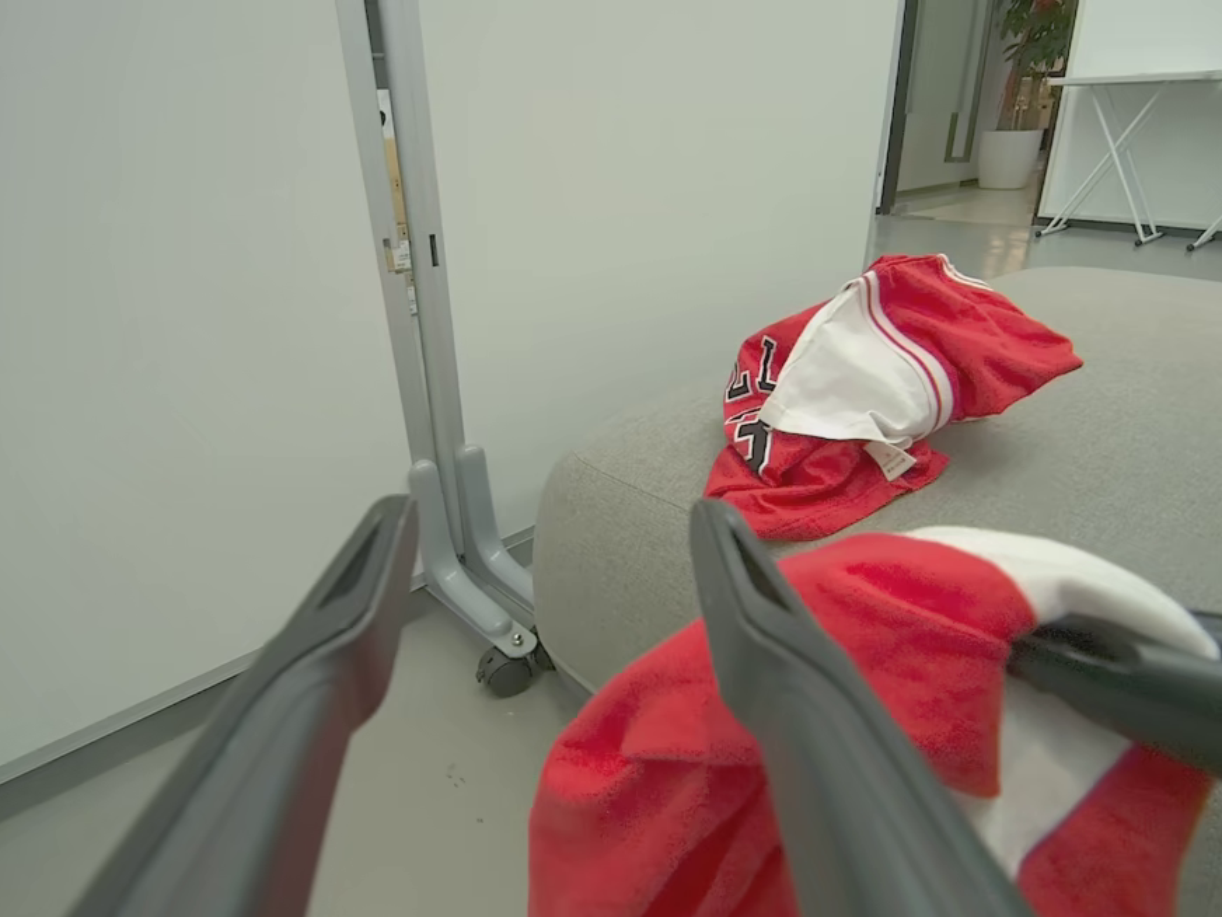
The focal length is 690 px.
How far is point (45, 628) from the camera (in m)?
0.65
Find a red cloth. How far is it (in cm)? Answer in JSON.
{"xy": [803, 485], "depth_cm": 47.7}
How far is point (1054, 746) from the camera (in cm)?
11.1
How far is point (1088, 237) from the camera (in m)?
3.24
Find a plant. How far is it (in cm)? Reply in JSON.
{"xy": [1046, 46], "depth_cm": 422.6}
